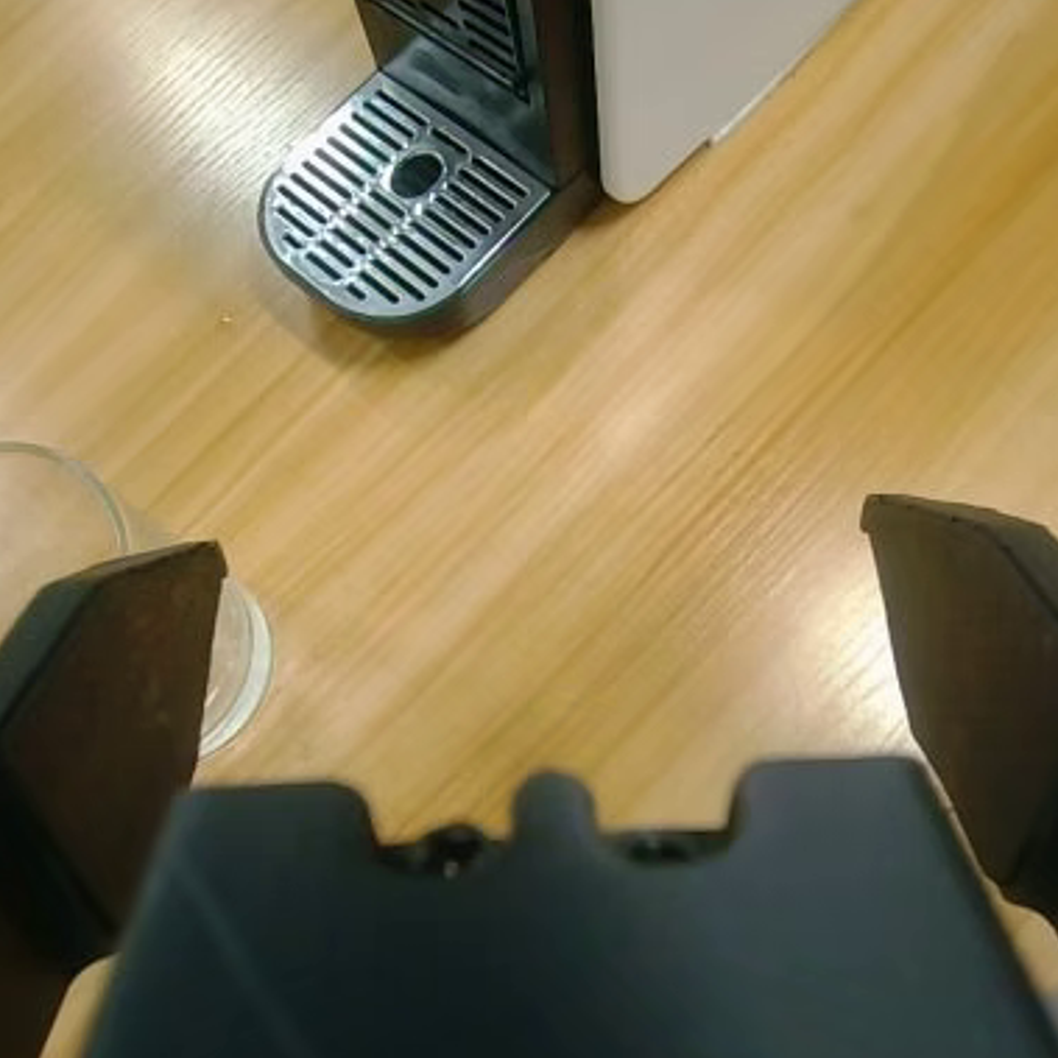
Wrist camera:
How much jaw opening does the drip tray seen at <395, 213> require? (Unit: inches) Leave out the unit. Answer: 3.3
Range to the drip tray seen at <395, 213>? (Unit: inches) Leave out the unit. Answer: 10.6
